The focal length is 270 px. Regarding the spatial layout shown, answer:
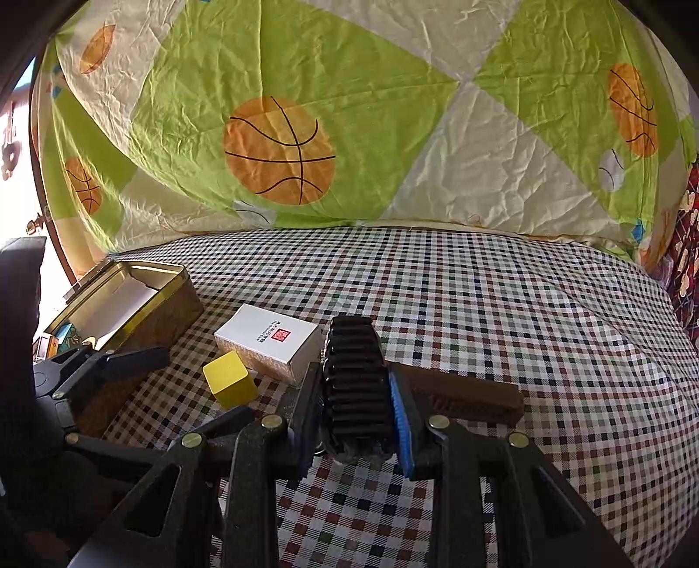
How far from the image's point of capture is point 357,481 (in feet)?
0.397

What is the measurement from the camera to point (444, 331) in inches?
8.03

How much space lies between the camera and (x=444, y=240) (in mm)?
326

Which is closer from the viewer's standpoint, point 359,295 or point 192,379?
point 192,379

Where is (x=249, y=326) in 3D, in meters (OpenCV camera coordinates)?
(-0.077, 0.019, 0.191)

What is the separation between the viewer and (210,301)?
0.872ft

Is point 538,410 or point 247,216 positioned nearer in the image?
point 538,410

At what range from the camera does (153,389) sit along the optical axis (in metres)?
0.171

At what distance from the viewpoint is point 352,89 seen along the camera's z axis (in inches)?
9.37

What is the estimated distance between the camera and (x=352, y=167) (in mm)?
300

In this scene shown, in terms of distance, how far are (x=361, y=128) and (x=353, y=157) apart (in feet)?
0.127

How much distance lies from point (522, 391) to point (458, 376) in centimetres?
6.0

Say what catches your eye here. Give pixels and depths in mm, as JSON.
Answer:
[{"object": "brown bar", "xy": [463, 396], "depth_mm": 135}, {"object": "cube", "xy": [230, 379], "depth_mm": 153}]

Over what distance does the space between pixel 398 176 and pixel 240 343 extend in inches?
10.15

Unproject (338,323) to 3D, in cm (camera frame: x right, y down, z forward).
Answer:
(-0.7, 1.1, 12.8)

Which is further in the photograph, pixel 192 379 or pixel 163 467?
pixel 192 379

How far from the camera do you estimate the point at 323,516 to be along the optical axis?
0.105 meters

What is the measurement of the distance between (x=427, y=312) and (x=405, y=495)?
0.493 feet
